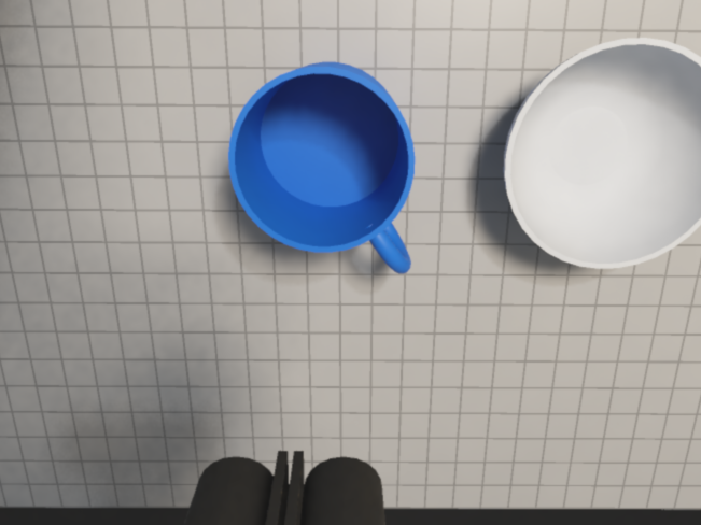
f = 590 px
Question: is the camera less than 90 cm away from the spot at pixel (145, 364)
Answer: yep

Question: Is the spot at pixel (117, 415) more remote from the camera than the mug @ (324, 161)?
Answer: yep

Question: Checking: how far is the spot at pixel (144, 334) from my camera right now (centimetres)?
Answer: 41.0 cm

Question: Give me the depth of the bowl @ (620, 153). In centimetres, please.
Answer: 35.8 cm

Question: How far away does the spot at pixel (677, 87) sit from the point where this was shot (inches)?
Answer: 12.7 in

